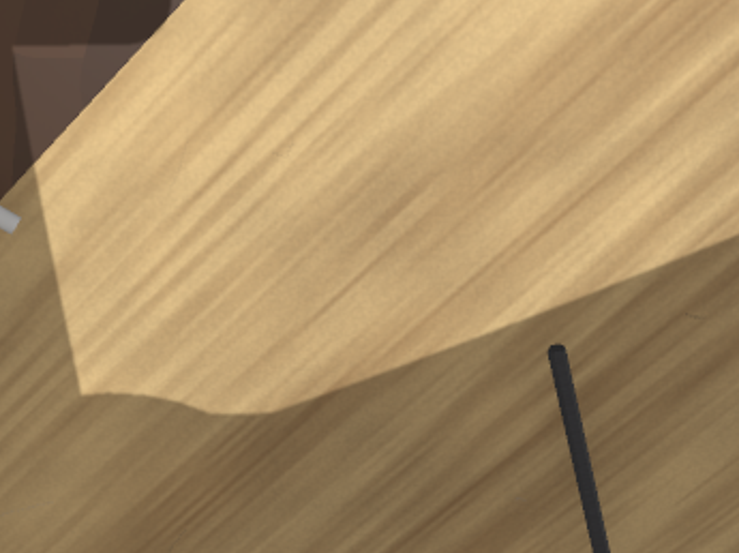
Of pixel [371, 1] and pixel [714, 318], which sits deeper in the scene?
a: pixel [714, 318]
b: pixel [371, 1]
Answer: a
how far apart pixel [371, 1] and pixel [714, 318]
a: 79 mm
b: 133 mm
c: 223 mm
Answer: a
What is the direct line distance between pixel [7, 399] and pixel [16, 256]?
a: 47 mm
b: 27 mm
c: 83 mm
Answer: b
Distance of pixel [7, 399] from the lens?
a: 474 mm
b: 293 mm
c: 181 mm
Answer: c
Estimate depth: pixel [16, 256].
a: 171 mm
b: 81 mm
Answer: a
